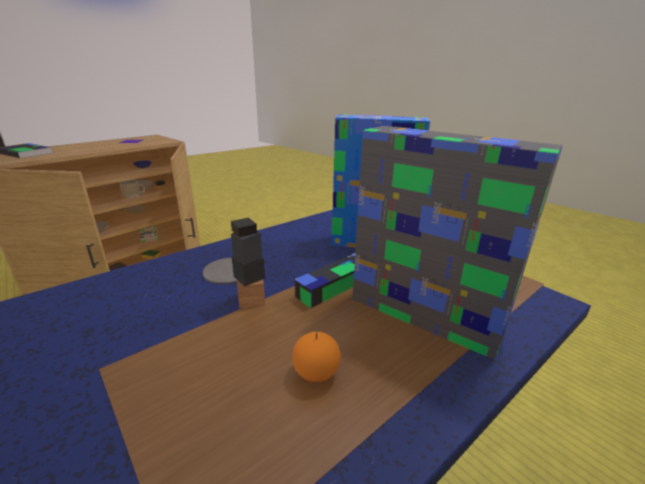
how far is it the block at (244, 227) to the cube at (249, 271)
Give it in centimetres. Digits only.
7.6

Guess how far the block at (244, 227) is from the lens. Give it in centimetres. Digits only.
53.1

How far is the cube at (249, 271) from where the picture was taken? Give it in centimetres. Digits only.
56.1

